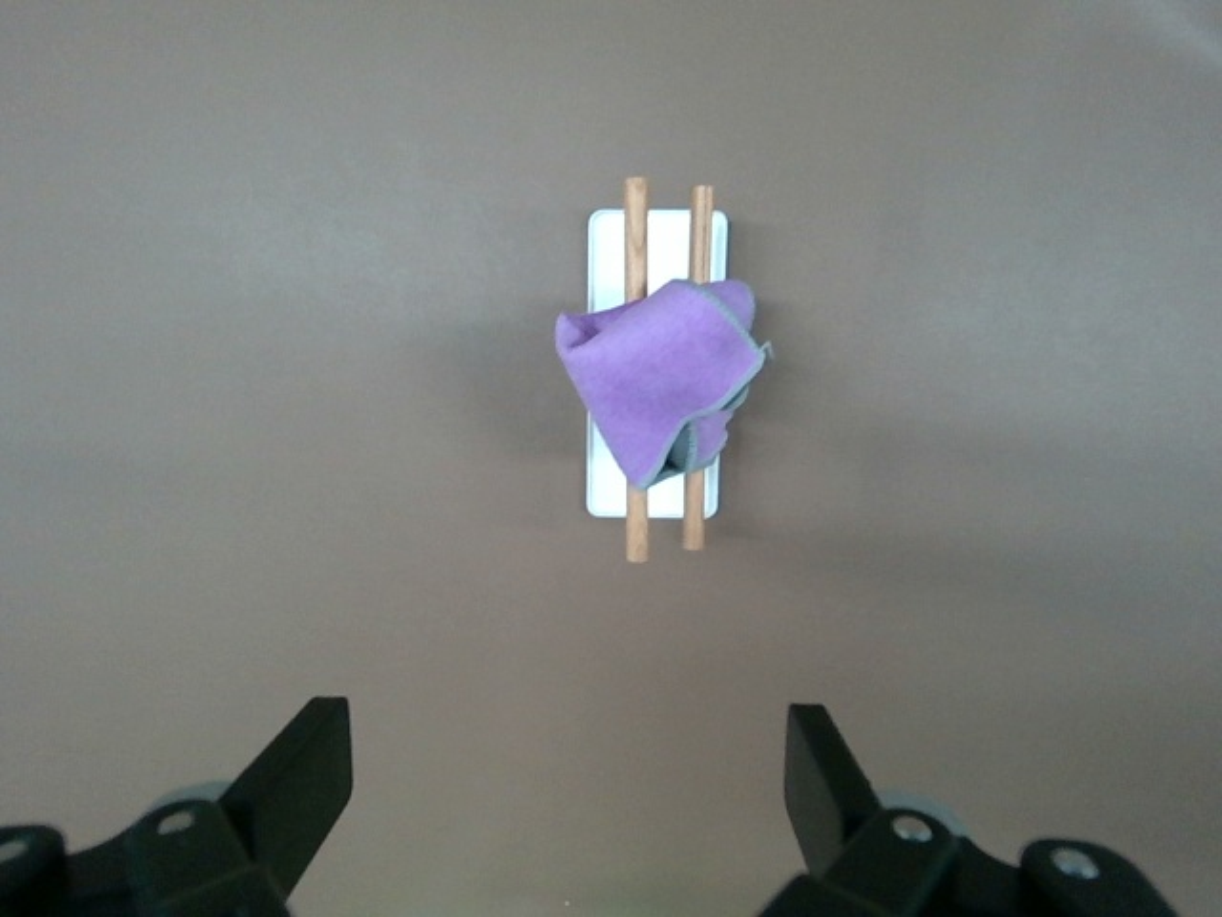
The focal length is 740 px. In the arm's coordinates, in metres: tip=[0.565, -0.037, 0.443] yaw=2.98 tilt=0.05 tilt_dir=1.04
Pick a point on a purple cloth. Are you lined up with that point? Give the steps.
Purple cloth: pixel (663, 363)
Going straight down, the gripper lands at: (615, 468)
Offset right in the picture ≈ 0.034 m
Offset up in the picture ≈ 0.084 m
Picture right, in the arm's axes = (cos(yaw), sin(yaw)) = (cos(2.98), sin(2.98)) = (-0.987, 0.161)
Picture up, in the arm's axes = (-sin(yaw), cos(yaw)) = (-0.161, -0.987)
Move = offset right × picture right + offset up × picture up = 0.034 × (-0.987, 0.161) + 0.084 × (-0.161, -0.987) = (-0.047, -0.077) m
Target = tip + move = (0.565, -0.037) + (-0.047, -0.077) = (0.518, -0.114) m
Length of the move = √((-0.047)² + (-0.077)²) = 0.090 m
Lined up (within 0.02 m)? 0.090 ≥ 0.02, so no
